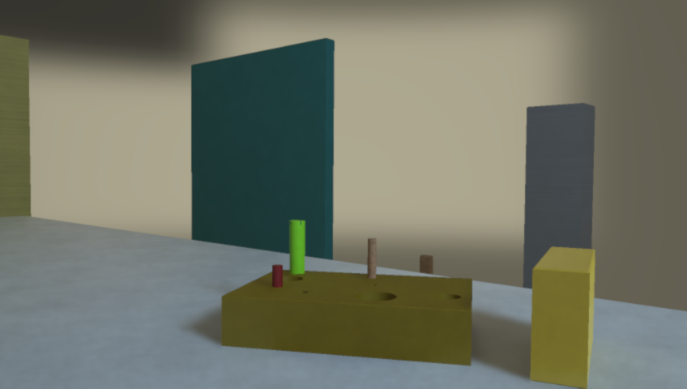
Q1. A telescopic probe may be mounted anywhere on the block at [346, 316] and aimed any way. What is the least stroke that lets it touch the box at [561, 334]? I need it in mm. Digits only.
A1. 35

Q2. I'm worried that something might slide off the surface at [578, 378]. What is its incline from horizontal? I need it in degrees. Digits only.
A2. 90

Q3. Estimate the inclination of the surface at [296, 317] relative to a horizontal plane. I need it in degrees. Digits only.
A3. 90

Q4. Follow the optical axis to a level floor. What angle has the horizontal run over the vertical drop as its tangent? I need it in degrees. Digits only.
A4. 88

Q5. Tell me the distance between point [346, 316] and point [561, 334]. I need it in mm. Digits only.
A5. 124

